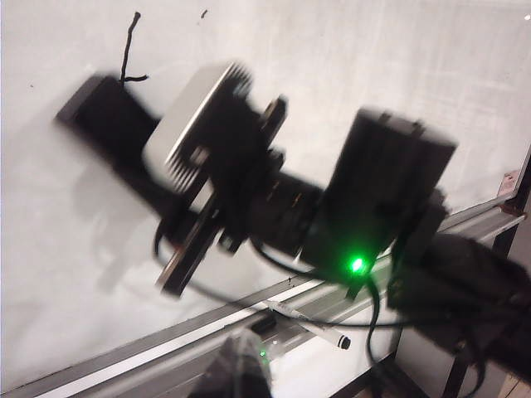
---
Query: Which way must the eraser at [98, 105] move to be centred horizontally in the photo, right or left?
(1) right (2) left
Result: 1
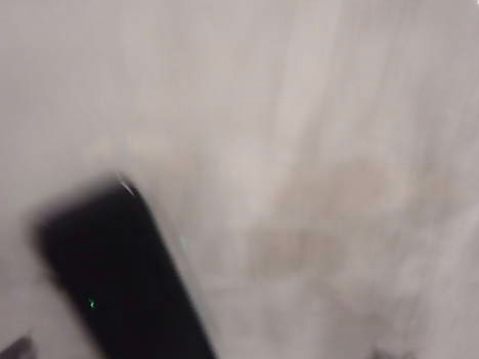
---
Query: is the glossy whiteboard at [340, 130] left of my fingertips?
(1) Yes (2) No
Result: 2
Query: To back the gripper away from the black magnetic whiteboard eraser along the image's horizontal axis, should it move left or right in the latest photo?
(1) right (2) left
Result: 1
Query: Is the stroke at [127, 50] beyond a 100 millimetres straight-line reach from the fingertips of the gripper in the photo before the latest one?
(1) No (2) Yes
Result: 2
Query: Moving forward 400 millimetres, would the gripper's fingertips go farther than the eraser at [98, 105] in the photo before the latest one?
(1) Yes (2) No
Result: 1
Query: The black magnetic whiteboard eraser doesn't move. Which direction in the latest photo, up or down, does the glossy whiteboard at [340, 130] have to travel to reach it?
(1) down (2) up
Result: 1
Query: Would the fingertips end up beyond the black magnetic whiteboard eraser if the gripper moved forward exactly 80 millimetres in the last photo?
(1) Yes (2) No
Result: 2
